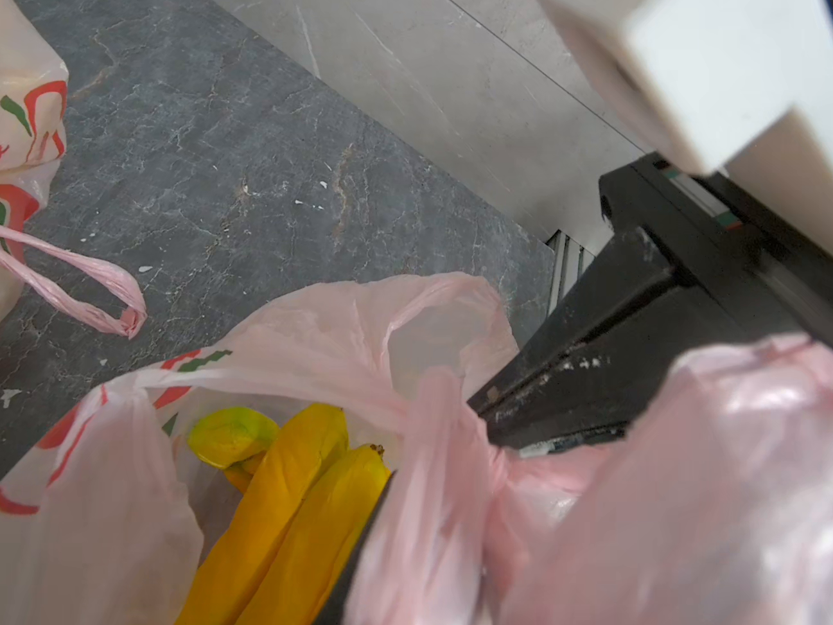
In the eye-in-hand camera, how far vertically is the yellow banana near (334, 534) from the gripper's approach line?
13 mm down

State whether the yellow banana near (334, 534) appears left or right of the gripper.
left

